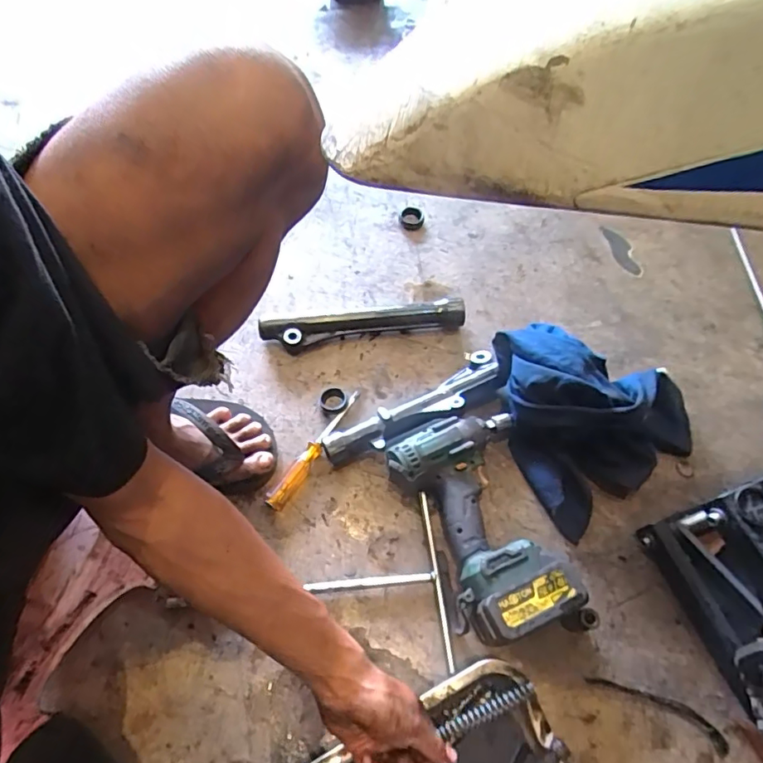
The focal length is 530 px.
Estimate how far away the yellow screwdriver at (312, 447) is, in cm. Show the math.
Edges: (359, 393), (270, 508)
Actual size parallel to the image plane ≈ 18.4 cm
Apparent size = sqrt((359 - 270)^2 + (508 - 393)^2) = 145 px
Distance = focal length * actual size / apparent size = 530 * 18.4 / 145 = 67.3 cm
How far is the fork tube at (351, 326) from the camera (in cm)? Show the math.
Edges: (260, 338), (466, 314)
Actual size parallel to the image plane ≈ 28.9 cm
Apparent size = sqrt((466 - 260)^2 + (338 - 314)^2) = 207 px
Distance = focal length * actual size / apparent size = 530 * 28.9 / 207 = 74.0 cm
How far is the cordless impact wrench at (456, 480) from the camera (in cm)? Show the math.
Edges: (437, 420), (530, 634)
Actual size parallel to the image plane ≈ 26.5 cm
Apparent size = sqrt((530 - 437)^2 + (634 - 420)^2) = 233 px
Distance = focal length * actual size / apparent size = 530 * 26.5 / 233 = 60.3 cm
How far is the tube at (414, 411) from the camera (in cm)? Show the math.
Edges: (329, 463), (500, 367)
Actual size parallel to the image plane ≈ 25.0 cm
Apparent size = sqrt((500 - 329)^2 + (463 - 367)^2) = 196 px
Distance = focal length * actual size / apparent size = 530 * 25.0 / 196 = 67.6 cm
